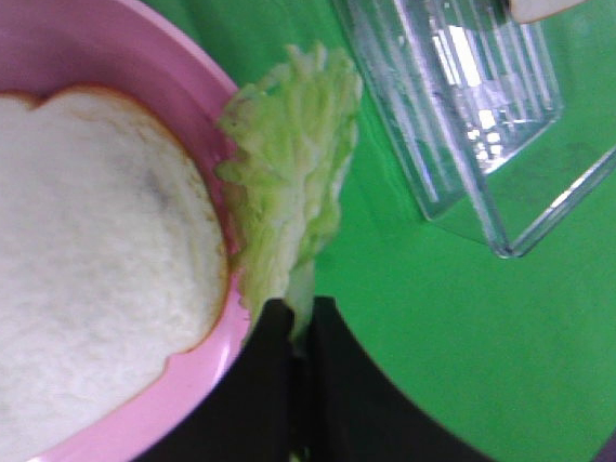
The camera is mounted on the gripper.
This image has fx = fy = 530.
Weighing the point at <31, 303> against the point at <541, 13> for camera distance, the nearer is the point at <31, 303>.
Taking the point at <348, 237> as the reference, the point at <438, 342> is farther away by 4 cm.
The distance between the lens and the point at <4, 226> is 14 cm.
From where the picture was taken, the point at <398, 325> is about 27 cm away.
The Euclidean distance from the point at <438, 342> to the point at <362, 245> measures 8 cm.
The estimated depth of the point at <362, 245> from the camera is 25 cm.
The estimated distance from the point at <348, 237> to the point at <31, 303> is 13 cm.
